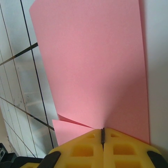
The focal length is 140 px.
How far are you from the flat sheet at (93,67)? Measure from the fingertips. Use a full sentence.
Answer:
From the fingertips, the distance to the flat sheet at (93,67) comes to 4.7 cm.
